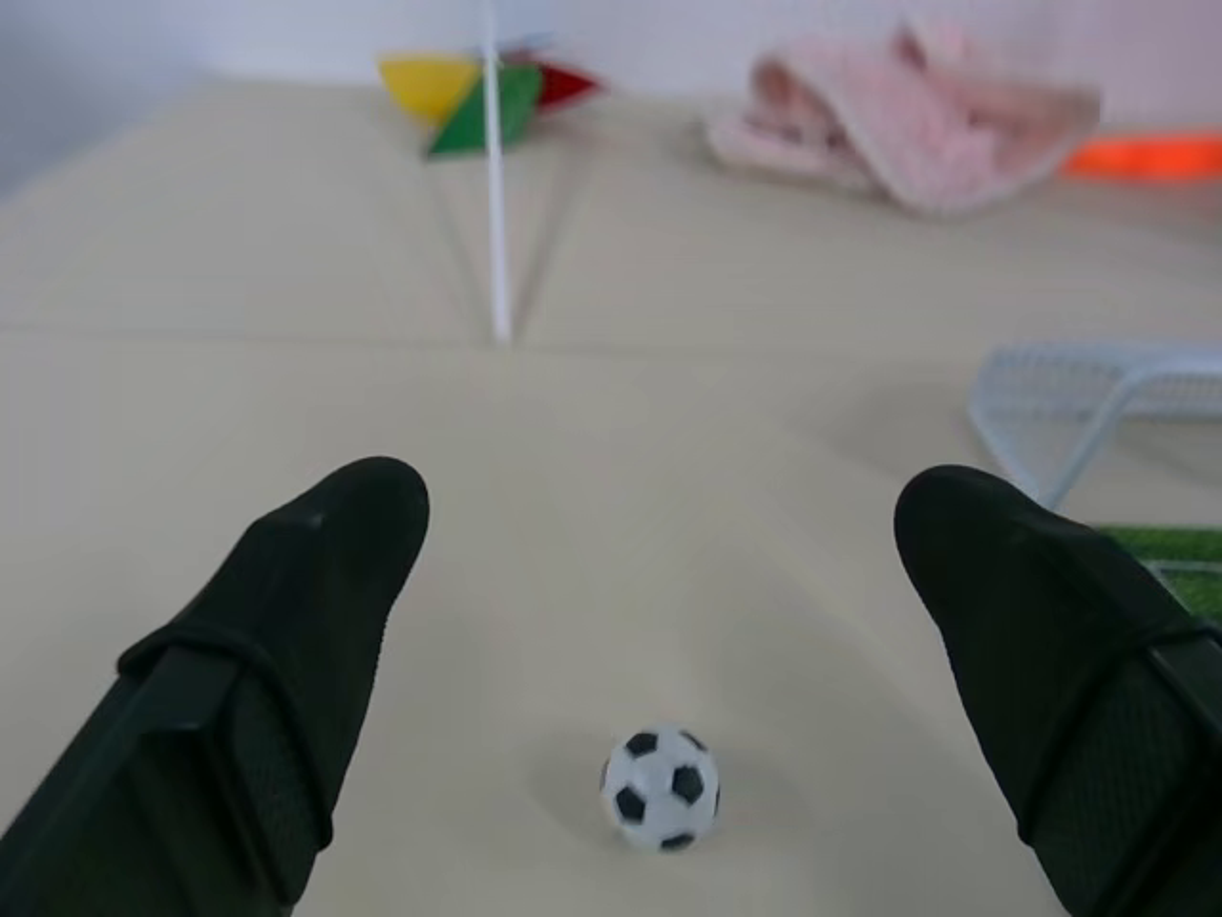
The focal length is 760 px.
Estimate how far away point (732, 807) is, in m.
0.150
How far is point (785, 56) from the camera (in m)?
0.479
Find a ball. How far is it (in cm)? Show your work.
Position in the image: (663, 786)
Edges: (659, 728), (659, 851)
Span in pixels = 851 - 728 = 123 px
Real span ≈ 2.3 cm
Depth = focal length · real span / span in pixels = 760 · 2.3 / 123 = 14.2 cm
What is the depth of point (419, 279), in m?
0.343
